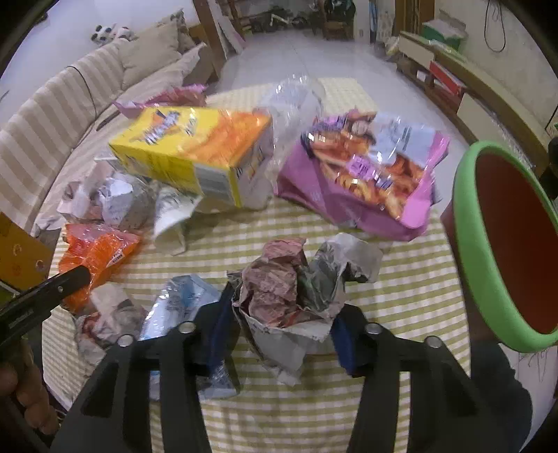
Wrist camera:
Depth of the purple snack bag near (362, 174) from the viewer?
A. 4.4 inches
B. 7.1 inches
A.
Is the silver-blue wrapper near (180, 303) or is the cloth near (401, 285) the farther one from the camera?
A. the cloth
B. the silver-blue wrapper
A.
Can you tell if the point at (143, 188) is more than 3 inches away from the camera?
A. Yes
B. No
A.
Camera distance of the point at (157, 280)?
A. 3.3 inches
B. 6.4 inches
B.
